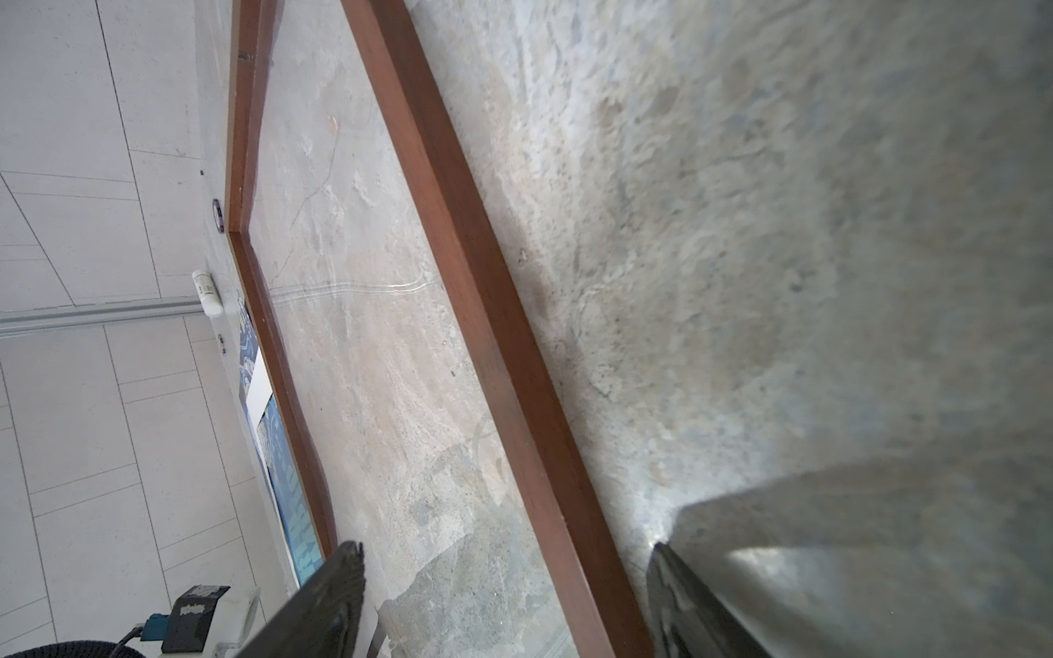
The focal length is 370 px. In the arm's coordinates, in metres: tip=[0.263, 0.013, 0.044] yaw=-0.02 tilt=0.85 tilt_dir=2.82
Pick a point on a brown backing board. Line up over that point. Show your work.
Brown backing board: pixel (601, 611)
Where the gripper would land: (554, 527)
Gap right in the picture ~ 0.015 m
Gap up in the picture ~ -0.017 m
Picture right, in the arm's axes = (cos(yaw), sin(yaw)) = (cos(-0.02), sin(-0.02)) = (1.000, -0.020)
Picture up, in the arm's axes = (-sin(yaw), cos(yaw)) = (0.020, 1.000)
Move = gap right * picture right + gap up * picture up = 0.015 * (1.000, -0.020) + (-0.017) * (0.020, 1.000) = (0.015, -0.017) m
Goal = tip + move = (0.263, 0.013) + (0.015, -0.017) = (0.278, -0.004) m
Distance to move = sqrt(0.015**2 + (-0.017)**2) = 0.023 m
Lined up before moving (within 0.02 m)? 0.023 >= 0.02, so no
